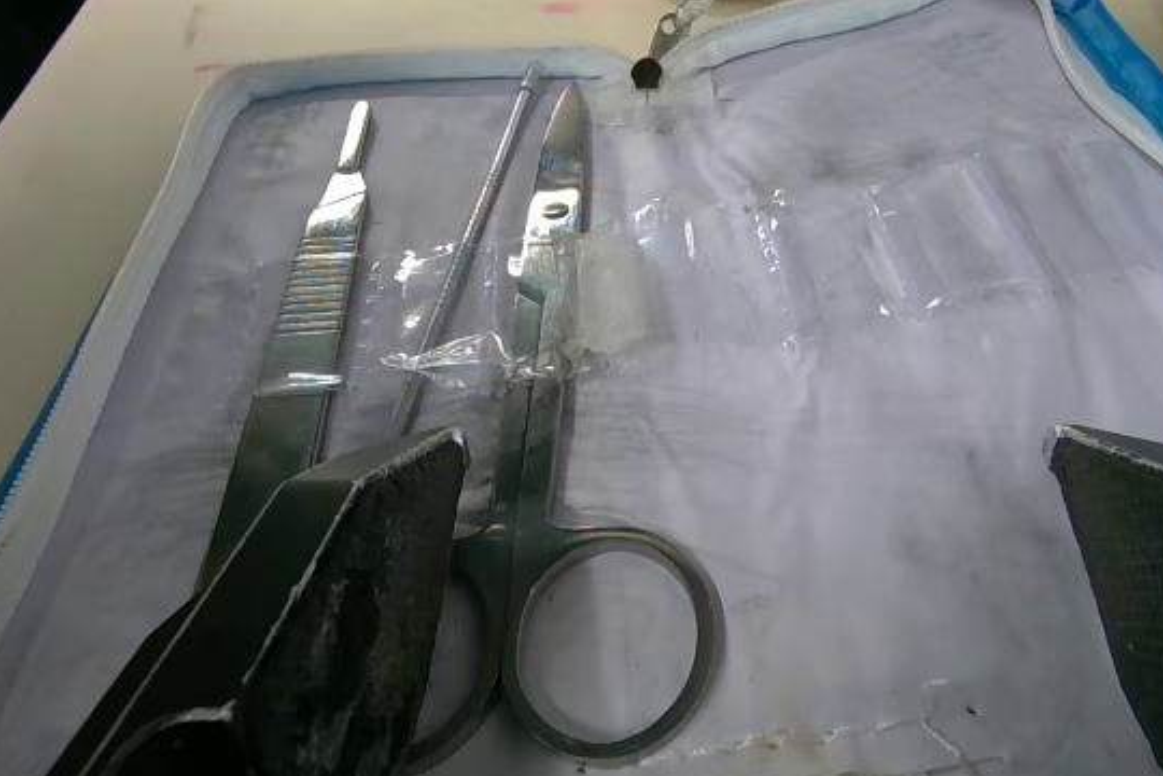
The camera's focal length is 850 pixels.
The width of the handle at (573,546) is 2.3 cm.
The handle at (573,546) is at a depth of 10.2 cm.
